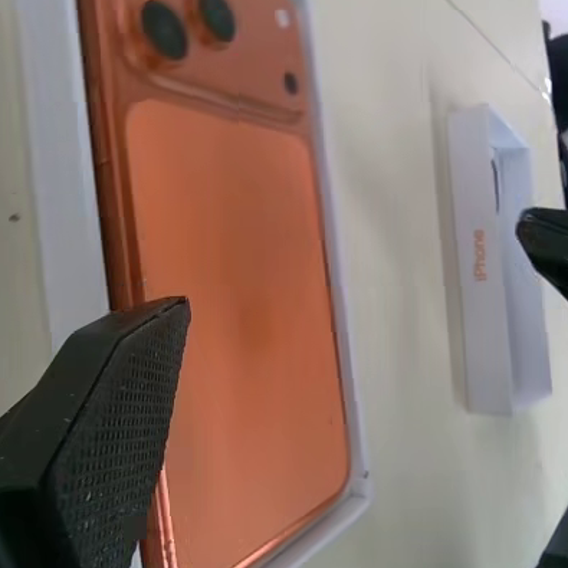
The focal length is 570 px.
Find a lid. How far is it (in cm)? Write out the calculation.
Position in the image: (498, 265)
Endpoints: (486, 105), (510, 414)
Apparent size = √((510 - 486)² + (414 - 105)²) = 310 px
True size ≈ 19.6 cm
Distance from the camera = focal length · true size / apparent size = 570 · 19.6 / 310 = 36.0 cm
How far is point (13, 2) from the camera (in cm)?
12.4
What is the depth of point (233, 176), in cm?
14.7
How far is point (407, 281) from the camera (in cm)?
30.1
